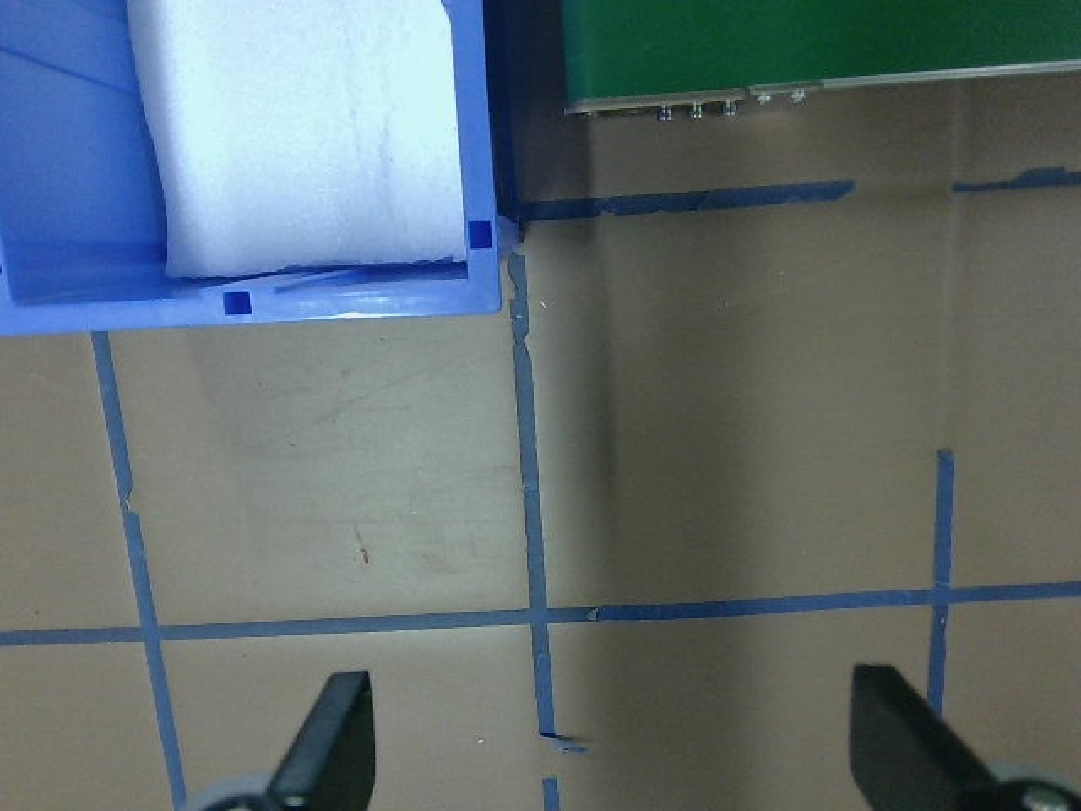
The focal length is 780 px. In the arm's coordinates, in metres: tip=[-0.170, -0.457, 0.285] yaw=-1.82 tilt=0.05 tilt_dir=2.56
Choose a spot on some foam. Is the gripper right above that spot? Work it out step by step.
Foam: at (301, 117)
Going straight down, the gripper lands at: (578, 424)
Offset right in the picture ≈ -0.137 m
Offset up in the picture ≈ 0.165 m
Picture right, in the arm's axes = (cos(yaw), sin(yaw)) = (cos(-1.82), sin(-1.82)) = (-0.247, -0.969)
Picture up, in the arm's axes = (-sin(yaw), cos(yaw)) = (0.969, -0.247)
Move = offset right × picture right + offset up × picture up = -0.137 × (-0.247, -0.969) + 0.165 × (0.969, -0.247) = (0.194, 0.092) m
Goal = tip + move = (-0.170, -0.457) + (0.194, 0.092) = (0.024, -0.365) m
Length of the move = √(0.194² + 0.092²) = 0.215 m
Lined up (within 0.02 m)? 0.215 ≥ 0.02, so no
